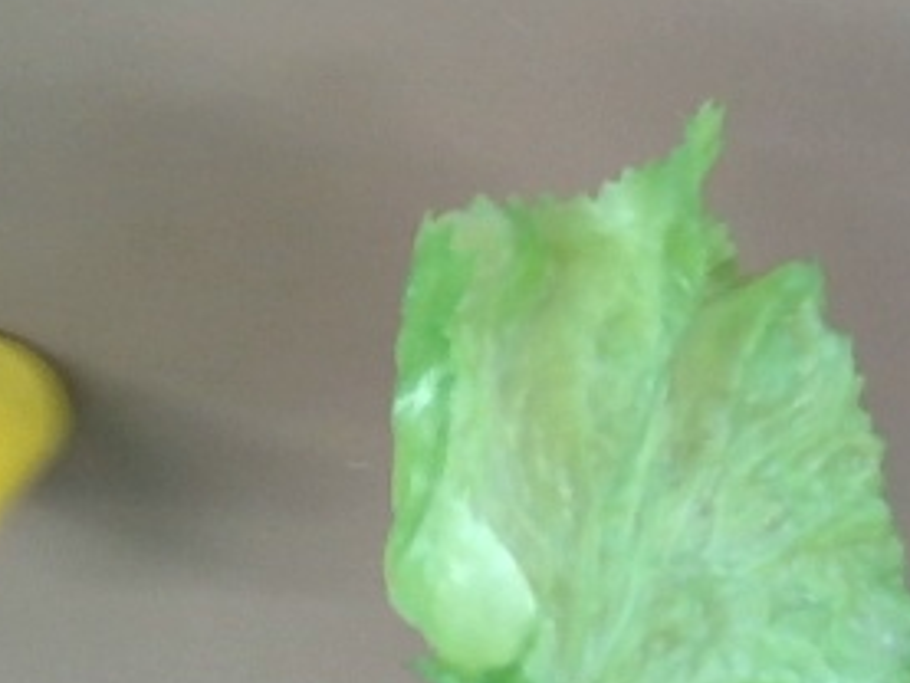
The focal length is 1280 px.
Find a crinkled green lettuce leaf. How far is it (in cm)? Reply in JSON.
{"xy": [638, 451], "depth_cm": 16.1}
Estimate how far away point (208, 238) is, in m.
0.327
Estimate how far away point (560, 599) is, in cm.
15.6
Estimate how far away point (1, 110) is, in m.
0.311
